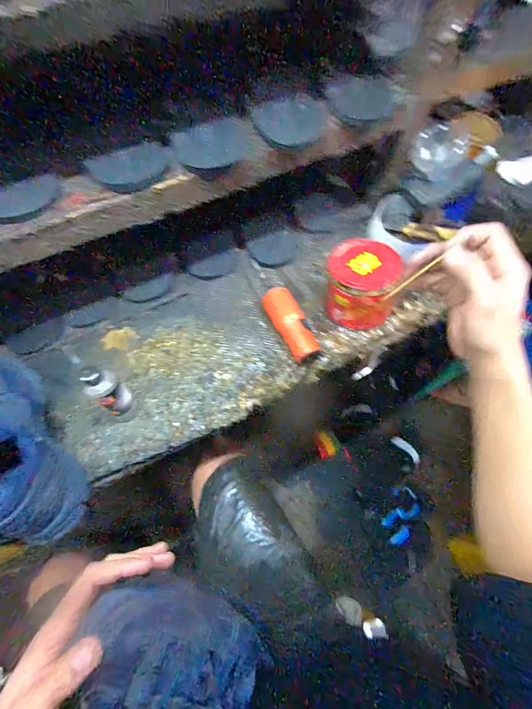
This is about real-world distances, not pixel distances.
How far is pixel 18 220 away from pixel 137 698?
0.498m

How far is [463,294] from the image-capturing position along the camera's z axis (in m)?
0.316

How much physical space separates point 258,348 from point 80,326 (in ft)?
0.930

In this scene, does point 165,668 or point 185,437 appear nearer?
point 165,668

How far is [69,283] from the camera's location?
1.581ft

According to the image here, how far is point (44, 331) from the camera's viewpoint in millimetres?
482

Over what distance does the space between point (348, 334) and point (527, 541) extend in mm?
317

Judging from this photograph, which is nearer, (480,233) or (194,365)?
(480,233)

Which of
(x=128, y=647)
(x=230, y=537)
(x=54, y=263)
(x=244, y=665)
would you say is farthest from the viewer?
(x=230, y=537)

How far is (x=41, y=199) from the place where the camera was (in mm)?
372

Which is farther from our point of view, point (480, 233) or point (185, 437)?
point (185, 437)

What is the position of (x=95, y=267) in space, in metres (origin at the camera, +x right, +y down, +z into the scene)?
(-0.258, -0.131, 0.497)

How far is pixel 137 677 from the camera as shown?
0.305m

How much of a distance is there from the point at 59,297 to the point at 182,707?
1.656 ft

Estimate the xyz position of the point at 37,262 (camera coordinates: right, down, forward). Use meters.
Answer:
(-0.296, -0.120, 0.425)

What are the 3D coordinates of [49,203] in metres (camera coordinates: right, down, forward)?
(-0.249, -0.174, 0.377)

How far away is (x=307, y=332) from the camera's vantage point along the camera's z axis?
0.487 m

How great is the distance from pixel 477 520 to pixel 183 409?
0.385 meters

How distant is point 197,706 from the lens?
0.318 m

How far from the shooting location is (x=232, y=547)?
0.496 metres

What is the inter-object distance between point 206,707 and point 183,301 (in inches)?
20.15

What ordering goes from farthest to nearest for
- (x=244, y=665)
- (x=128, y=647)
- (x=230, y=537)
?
1. (x=230, y=537)
2. (x=244, y=665)
3. (x=128, y=647)

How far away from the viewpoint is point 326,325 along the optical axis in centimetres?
53.1
